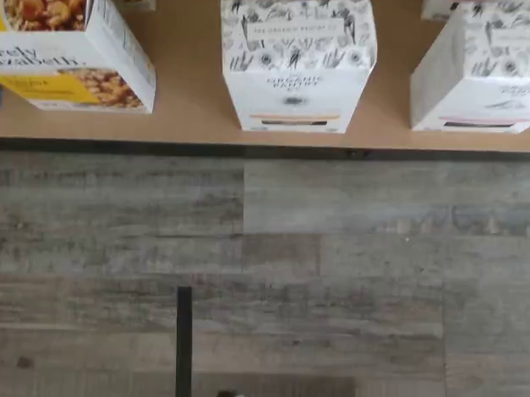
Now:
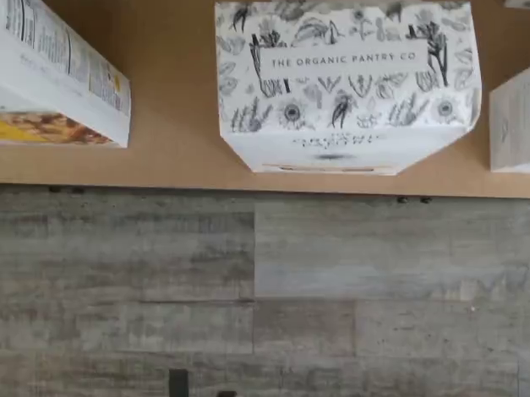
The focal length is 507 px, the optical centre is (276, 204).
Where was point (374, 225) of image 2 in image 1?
[333, 179]
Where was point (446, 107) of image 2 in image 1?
[356, 56]
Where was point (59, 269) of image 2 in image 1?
[94, 212]
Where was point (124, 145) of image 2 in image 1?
[150, 111]
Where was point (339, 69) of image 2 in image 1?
[293, 34]
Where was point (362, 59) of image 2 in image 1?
[306, 29]
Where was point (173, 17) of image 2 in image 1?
[186, 22]
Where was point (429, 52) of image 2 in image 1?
[345, 25]
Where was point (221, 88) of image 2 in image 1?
[224, 45]
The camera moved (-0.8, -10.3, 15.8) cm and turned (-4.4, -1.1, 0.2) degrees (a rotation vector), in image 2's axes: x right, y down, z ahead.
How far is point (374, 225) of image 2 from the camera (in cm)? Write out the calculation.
In image 1: (333, 179)
Lens distortion: small
With the camera's turn undone = (333, 179) rotated by (4.4, 1.1, -0.2) degrees = (343, 139)
Disparity in y = 139 - 225 = -86 px
Pixels from centre = 139 - 204 = -65 px
Depth = (focal length * move down - pixels from centre * move ahead) / disparity = (507 * (-10.3) - (-65) * 15.8) / (-86) = (-5222.1 - (-1027)) / (-86) = -4195.1 / (-86) = 48.8 cm
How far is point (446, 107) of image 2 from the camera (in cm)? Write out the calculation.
In image 1: (356, 56)
Lens distortion: small
With the camera's turn undone = (356, 56) rotated by (4.4, 1.1, -0.2) degrees = (368, 12)
Disparity in y = 12 - 107 = -95 px
Pixels from centre = 12 - 204 = -192 px
Depth = (focal length * move down - pixels from centre * move ahead) / disparity = (507 * (-10.3) - (-192) * 15.8) / (-95) = (-5222.1 - (-3033.6)) / (-95) = -2188.5 / (-95) = 23.0 cm
